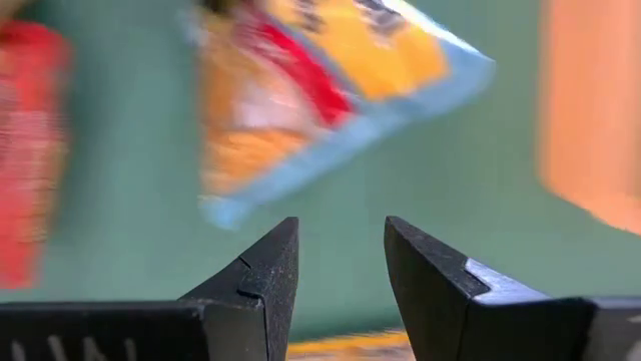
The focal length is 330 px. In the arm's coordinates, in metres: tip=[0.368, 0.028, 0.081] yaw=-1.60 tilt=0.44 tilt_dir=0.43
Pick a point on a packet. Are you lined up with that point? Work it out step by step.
Packet: at (34, 51)
Going straight down, the gripper lands at: (366, 217)
Gap right in the picture ≈ -0.170 m
Gap up in the picture ≈ 0.088 m
Picture right, in the arm's axes = (cos(yaw), sin(yaw)) = (cos(-1.60), sin(-1.60)) = (-0.029, -1.000)
Picture up, in the arm's axes = (-sin(yaw), cos(yaw)) = (1.000, -0.029)
Move = gap right × picture right + gap up × picture up = -0.170 × (-0.029, -1.000) + 0.088 × (1.000, -0.029) = (0.093, 0.167) m
Goal = tip + move = (0.368, 0.028) + (0.093, 0.167) = (0.461, 0.195) m
Length of the move = √(0.093² + 0.167²) = 0.191 m
Lined up (within 0.02 m)? 0.191 ≥ 0.02, so no
